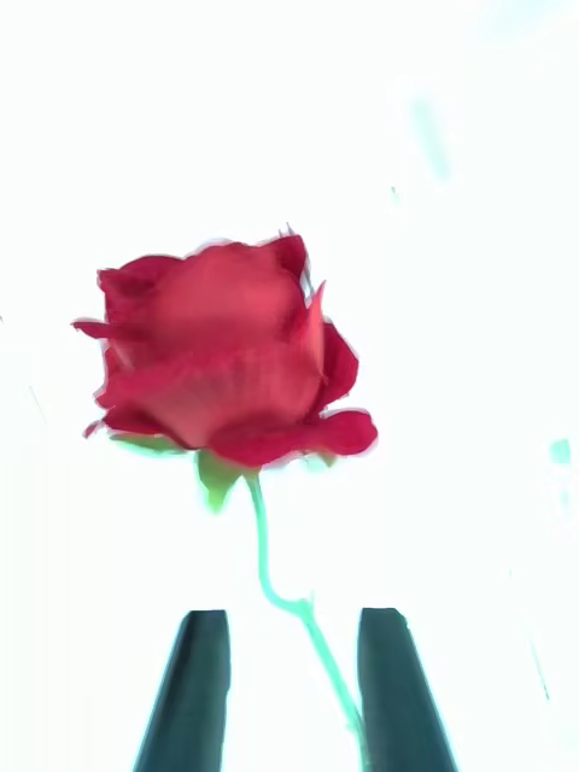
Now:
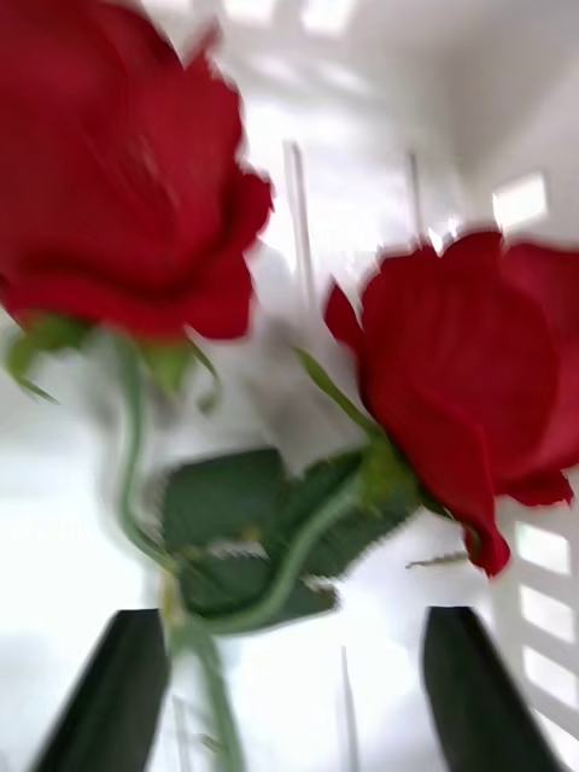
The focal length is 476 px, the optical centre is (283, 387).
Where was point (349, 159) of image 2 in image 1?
[335, 206]
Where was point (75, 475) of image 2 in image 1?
[179, 531]
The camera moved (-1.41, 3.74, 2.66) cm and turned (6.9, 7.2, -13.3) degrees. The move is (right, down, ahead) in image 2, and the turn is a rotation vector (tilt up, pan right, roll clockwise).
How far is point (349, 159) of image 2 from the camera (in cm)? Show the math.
Same point in image 1: (335, 206)
Lens distortion: small
With the camera's turn undone = (335, 206) rotated by (-6.9, -7.2, 13.3) degrees = (307, 279)
Disparity in y = 279 - 159 = 120 px
Pixels from centre = 279 - 387 = -108 px
Depth = (focal length × move down - pixels from centre × move ahead) / disparity = (476 × 3.74 - (-108) × 2.66) / 120 = (1780.24 - (-287.28)) / 120 = 2067.52 / 120 = 17.2 cm
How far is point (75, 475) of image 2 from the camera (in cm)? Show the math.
Same point in image 1: (179, 531)
Lens distortion: small
With the camera's turn undone = (179, 531) rotated by (-6.9, -7.2, 13.3) degrees = (68, 565)
Disparity in y = 565 - 475 = 90 px
Pixels from centre = 565 - 387 = 178 px
Depth = (focal length × move down - pixels from centre × move ahead) / disparity = (476 × 3.74 - 178 × 2.66) / 90 = (1780.24 - 473.48) / 90 = 1306.76 / 90 = 14.5 cm
